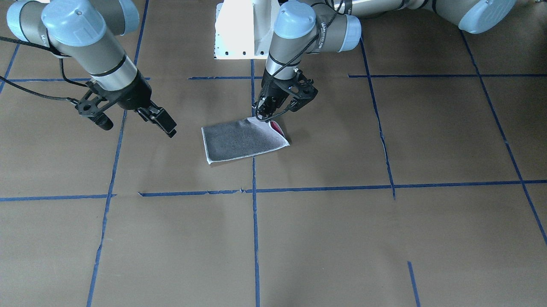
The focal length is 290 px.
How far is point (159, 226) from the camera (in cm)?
78.3
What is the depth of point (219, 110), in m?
0.937
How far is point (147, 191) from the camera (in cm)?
81.8
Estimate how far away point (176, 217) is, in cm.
79.3
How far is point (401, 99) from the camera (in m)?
0.981
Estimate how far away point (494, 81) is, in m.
1.032
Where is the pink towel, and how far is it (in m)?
(248, 136), 0.889 m
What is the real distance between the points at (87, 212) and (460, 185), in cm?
105.5
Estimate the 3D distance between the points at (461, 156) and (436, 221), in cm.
24.4
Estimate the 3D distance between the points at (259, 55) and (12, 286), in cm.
93.3
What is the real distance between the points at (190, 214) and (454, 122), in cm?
87.4
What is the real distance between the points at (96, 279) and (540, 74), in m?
1.560
